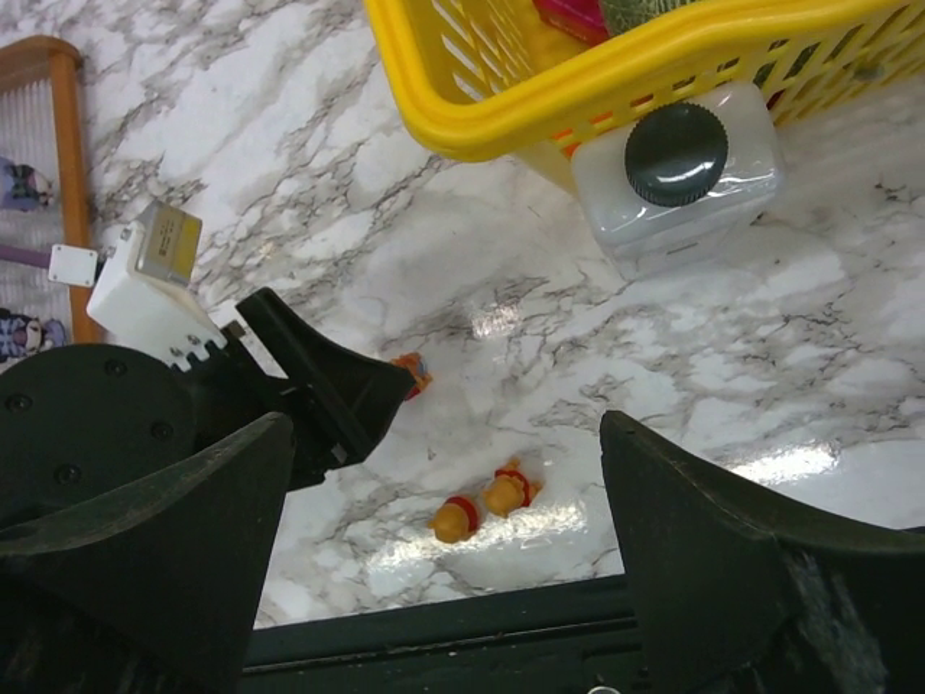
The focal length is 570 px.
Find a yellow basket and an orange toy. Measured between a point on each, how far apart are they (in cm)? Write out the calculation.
Yellow basket: pixel (499, 57), depth ≈ 27.8 cm
Orange toy: pixel (512, 492), depth ≈ 36.2 cm
Offset across the image ≈ 23.5 cm
Depth offset = 36.2 - 27.8 = 8.4 cm
Total distance = √(offset across the image² + depth offset²) = √(23.5² + 8.4²) = 25.0 cm
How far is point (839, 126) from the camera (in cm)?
34.1
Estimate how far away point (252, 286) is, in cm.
47.3
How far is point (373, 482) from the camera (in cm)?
44.1
